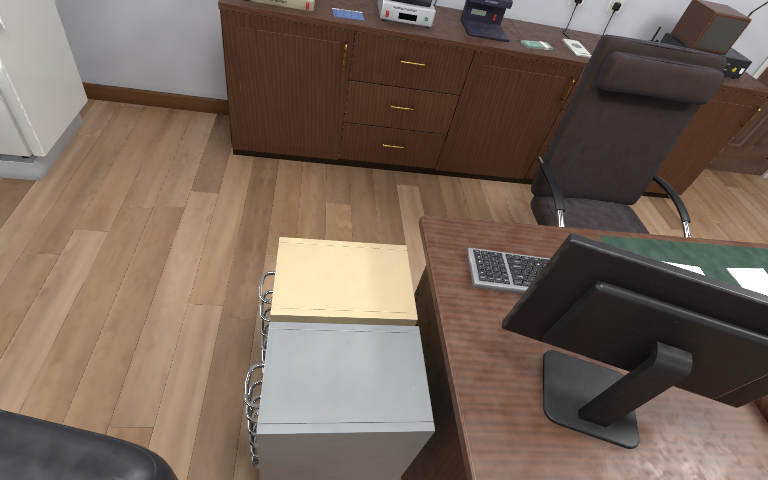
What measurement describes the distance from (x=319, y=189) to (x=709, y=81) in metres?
1.811

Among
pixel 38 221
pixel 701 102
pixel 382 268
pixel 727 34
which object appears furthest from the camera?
pixel 727 34

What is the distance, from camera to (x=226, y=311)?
1.790 meters

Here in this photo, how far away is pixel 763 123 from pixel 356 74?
3117 millimetres

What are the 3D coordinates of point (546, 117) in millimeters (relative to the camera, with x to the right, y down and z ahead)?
(918, -692, 2412)

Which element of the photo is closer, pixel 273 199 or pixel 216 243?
pixel 216 243

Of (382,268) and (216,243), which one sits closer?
(382,268)

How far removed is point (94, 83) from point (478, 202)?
2413 mm

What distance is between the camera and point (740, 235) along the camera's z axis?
2.900 meters

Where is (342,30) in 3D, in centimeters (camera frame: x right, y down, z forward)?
(-19.3, -97.4, 198.4)

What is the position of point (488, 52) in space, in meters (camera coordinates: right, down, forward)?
(0.518, -0.930, 2.118)

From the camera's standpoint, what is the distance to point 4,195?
1988 millimetres

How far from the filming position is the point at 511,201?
2683 millimetres

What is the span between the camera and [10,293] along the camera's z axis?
5.479ft

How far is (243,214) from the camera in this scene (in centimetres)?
218.5

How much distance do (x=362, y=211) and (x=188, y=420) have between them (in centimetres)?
130.9

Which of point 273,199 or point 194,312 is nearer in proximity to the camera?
point 194,312

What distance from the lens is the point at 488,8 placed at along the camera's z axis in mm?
2215

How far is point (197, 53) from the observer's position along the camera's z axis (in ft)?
8.096

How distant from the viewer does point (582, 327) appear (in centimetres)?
78.2

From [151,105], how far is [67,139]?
1.772 ft

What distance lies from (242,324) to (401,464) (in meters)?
0.912

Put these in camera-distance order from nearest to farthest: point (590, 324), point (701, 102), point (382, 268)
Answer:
point (590, 324), point (382, 268), point (701, 102)
